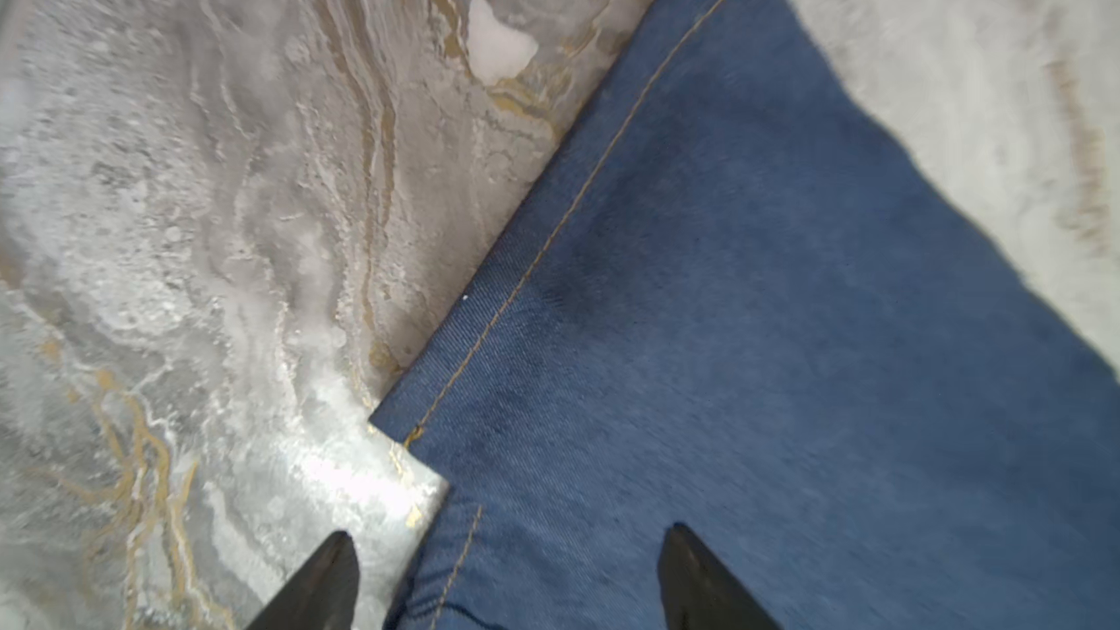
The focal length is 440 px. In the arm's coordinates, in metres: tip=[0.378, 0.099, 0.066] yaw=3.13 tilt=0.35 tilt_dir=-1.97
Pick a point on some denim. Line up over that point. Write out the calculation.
Denim: pixel (742, 346)
Where the gripper would land: (481, 445)
Offset right in the picture ≈ 0.086 m
Offset up in the picture ≈ 0.029 m
Picture right, in the arm's axes = (cos(yaw), sin(yaw)) = (cos(3.13), sin(3.13)) = (-1.000, 0.012)
Picture up, in the arm's axes = (-sin(yaw), cos(yaw)) = (-0.012, -1.000)
Move = offset right × picture right + offset up × picture up = 0.086 × (-1.000, 0.012) + 0.029 × (-0.012, -1.000) = (-0.086, -0.028) m
Goal = tip + move = (0.378, 0.099) + (-0.086, -0.028) = (0.292, 0.071) m
Length of the move = √((-0.086)² + (-0.028)²) = 0.090 m
Lined up already (within 0.02 m)? 0.090 ≥ 0.02, so no
